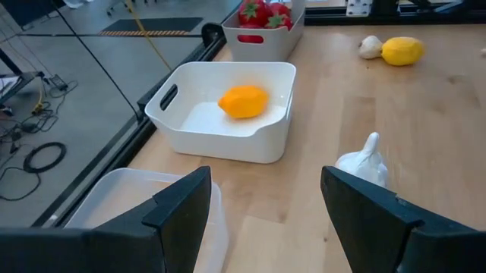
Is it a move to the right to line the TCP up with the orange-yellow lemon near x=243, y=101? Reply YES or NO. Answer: NO
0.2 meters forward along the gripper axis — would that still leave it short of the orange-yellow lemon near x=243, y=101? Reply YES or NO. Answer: YES
